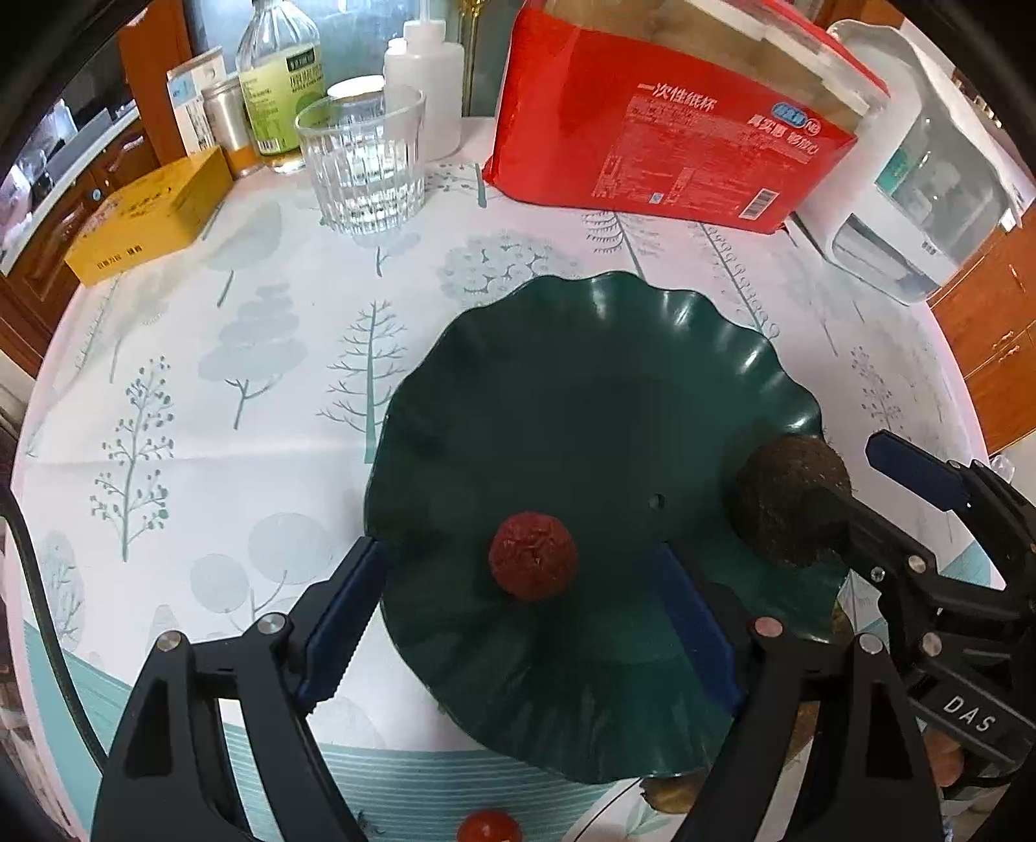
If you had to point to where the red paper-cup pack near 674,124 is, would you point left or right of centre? right
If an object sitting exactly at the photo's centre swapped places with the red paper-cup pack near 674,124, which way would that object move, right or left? right
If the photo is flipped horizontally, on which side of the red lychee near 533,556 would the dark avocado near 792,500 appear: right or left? left
